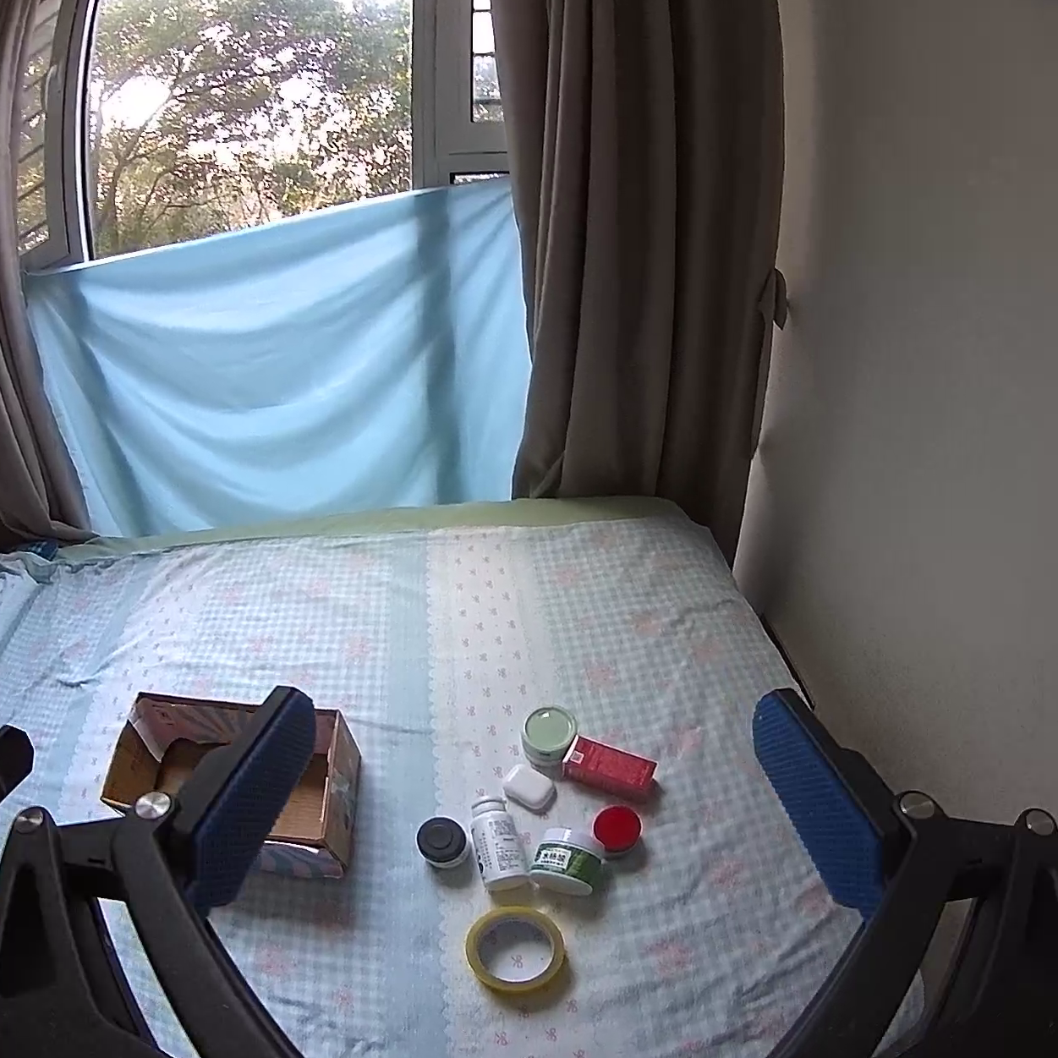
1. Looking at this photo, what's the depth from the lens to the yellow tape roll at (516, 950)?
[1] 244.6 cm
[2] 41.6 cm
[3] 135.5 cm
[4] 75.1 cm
2
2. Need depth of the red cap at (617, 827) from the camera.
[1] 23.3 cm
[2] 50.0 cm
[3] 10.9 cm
2
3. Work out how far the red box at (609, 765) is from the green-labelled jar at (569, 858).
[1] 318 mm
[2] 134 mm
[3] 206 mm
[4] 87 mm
2
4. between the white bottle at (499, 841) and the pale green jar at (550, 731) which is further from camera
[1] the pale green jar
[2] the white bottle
1
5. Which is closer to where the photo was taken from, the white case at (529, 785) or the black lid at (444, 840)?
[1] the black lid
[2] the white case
1
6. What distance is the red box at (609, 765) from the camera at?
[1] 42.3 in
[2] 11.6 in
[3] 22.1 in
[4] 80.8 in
3
